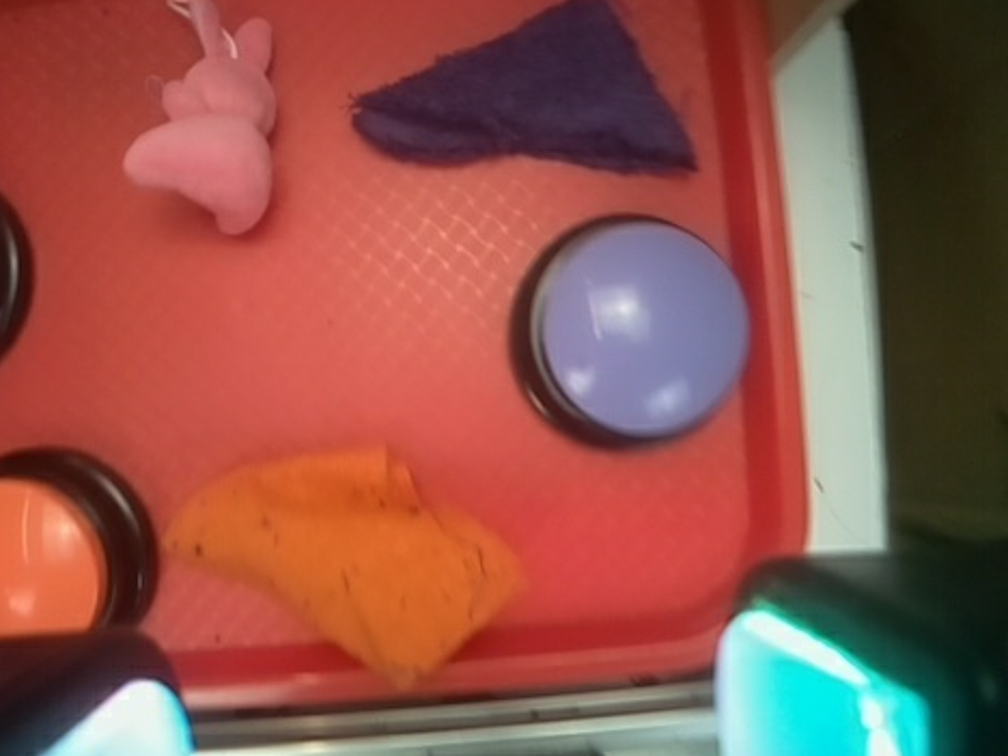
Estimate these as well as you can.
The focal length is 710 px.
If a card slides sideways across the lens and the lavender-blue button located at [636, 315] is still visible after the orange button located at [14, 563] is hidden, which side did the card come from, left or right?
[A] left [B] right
A
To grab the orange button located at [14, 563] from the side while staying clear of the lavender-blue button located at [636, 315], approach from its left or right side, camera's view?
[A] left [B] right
A
